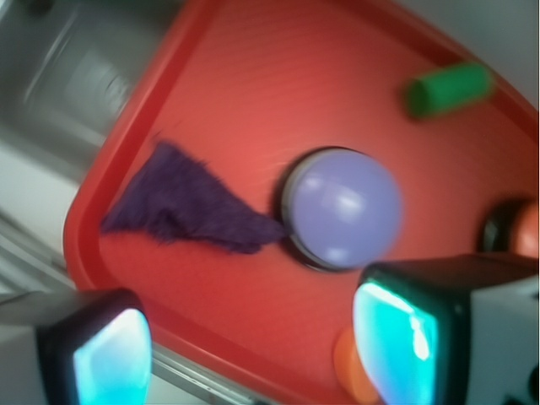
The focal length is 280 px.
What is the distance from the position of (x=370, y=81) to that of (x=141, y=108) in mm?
168

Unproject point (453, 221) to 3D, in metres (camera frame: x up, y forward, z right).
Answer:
(-0.012, 0.207, 0.152)

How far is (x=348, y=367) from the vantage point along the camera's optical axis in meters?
0.186

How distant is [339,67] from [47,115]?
0.217 m

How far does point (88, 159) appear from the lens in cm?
19.0

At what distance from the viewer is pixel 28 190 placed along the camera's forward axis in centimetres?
18.6

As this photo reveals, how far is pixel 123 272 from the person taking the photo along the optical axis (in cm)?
18.8

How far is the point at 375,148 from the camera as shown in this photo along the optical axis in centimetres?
20.4

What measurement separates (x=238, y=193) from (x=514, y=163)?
231 millimetres

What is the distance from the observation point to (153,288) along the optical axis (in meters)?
0.189

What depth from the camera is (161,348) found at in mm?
185

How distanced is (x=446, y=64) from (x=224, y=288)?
245mm

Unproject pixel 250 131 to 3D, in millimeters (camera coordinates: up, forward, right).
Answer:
(54, 198, -4)

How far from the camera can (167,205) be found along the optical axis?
0.157m

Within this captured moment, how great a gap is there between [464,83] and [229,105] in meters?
0.174

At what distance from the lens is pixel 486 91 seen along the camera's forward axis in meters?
0.196

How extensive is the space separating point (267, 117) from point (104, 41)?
0.436ft

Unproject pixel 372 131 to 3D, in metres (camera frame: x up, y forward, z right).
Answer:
(0.056, 0.205, 0.087)
